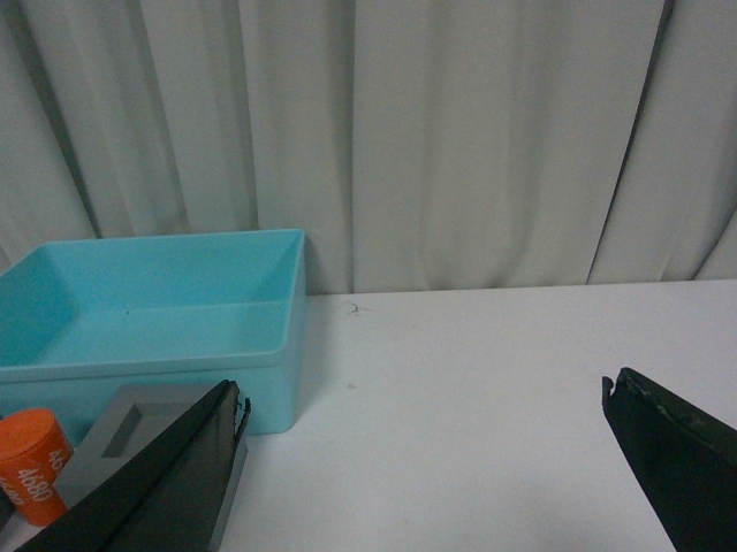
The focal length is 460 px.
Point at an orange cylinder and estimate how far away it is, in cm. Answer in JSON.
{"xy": [35, 445], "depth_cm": 31.5}
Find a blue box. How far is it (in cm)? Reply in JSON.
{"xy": [104, 315], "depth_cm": 58.4}
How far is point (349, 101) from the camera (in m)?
0.490
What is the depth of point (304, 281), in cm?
55.7
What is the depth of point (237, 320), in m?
0.568
